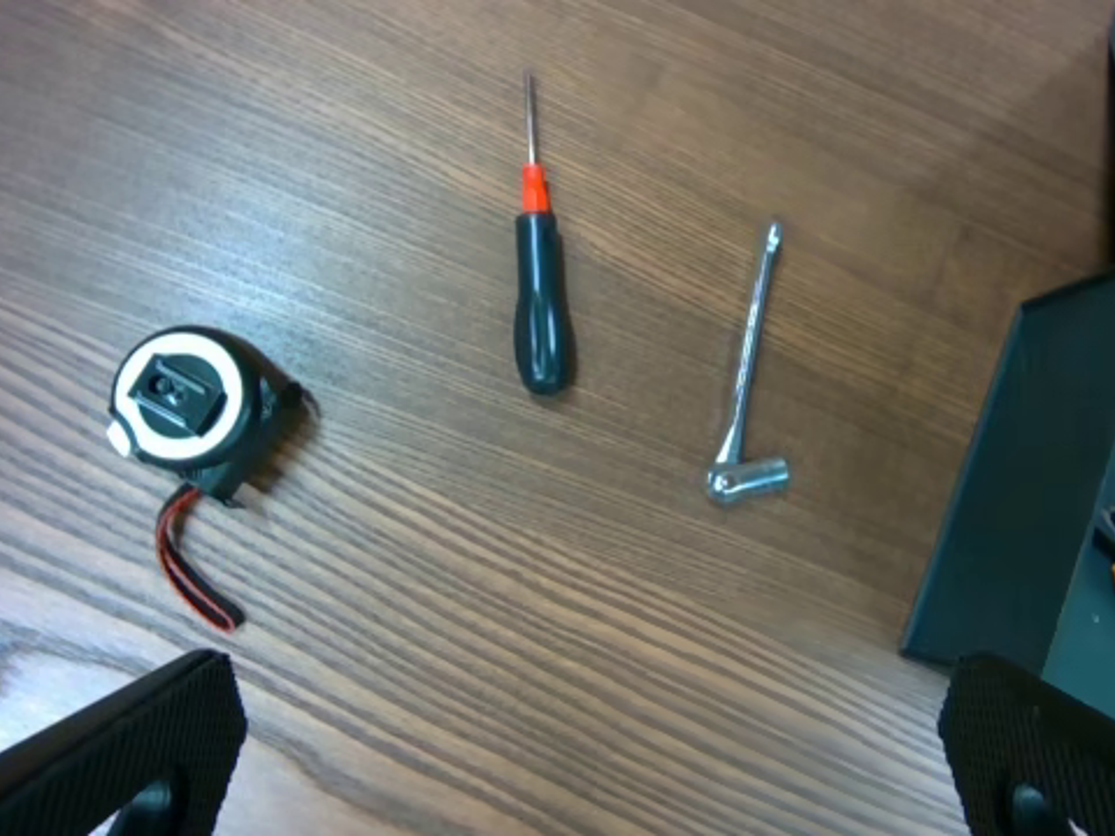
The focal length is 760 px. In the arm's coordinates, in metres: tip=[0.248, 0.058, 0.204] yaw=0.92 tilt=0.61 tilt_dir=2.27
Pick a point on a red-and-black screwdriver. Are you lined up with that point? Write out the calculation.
Red-and-black screwdriver: at (542, 321)
Going straight down, the gripper lands at: (514, 571)
Error right in the picture ≈ 0.008 m
Error up in the picture ≈ 0.100 m
Picture right, in the arm's axes = (cos(yaw), sin(yaw)) = (cos(0.92), sin(0.92)) = (0.606, 0.796)
Picture up, in the arm's axes = (-sin(yaw), cos(yaw)) = (-0.796, 0.606)
Move = error right × picture right + error up × picture up = 0.008 × (0.606, 0.796) + 0.100 × (-0.796, 0.606) = (-0.075, 0.067) m
Target = tip + move = (0.248, 0.058) + (-0.075, 0.067) = (0.173, 0.125) m
Distance to move = √((-0.075)² + 0.067²) = 0.101 m
Lined up (within 0.02 m)? 0.101 ≥ 0.02, so no
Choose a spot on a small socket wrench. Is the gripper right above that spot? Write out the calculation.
Small socket wrench: at (739, 479)
Going straight down, the gripper lands at: (514, 571)
Error right in the picture ≈ 0.092 m
Error up in the picture ≈ 0.039 m
Picture right, in the arm's axes = (cos(yaw), sin(yaw)) = (cos(0.92), sin(0.92)) = (0.606, 0.796)
Picture up, in the arm's axes = (-sin(yaw), cos(yaw)) = (-0.796, 0.606)
Move = error right × picture right + error up × picture up = 0.092 × (0.606, 0.796) + 0.039 × (-0.796, 0.606) = (0.025, 0.097) m
Target = tip + move = (0.248, 0.058) + (0.025, 0.097) = (0.273, 0.155) m
Distance to move = √(0.025² + 0.097²) = 0.100 m
Lined up (within 0.02 m)? 0.100 ≥ 0.02, so no
